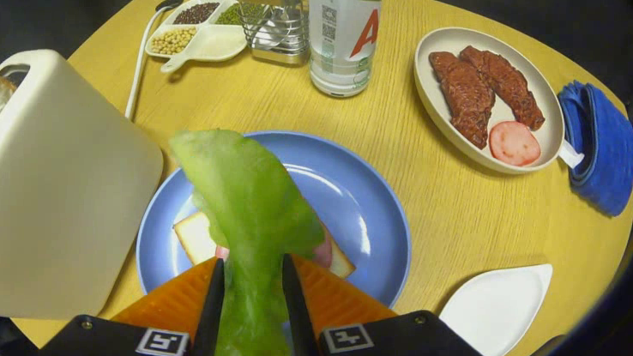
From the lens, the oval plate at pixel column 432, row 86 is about 27.9 cm away.
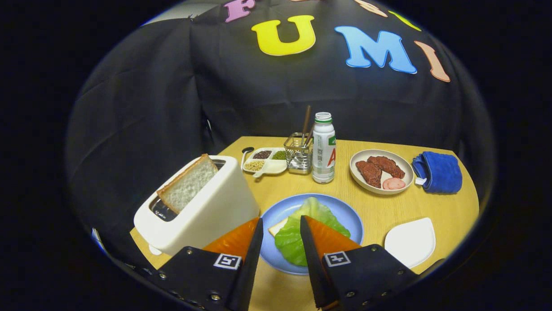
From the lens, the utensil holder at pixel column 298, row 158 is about 43.1 cm away.
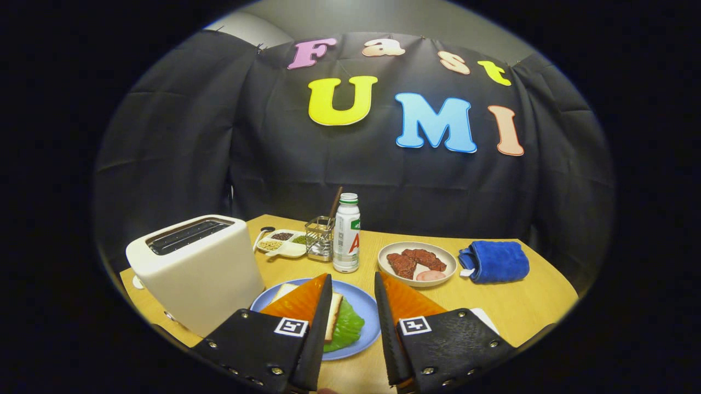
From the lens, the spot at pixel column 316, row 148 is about 72.2 cm away.
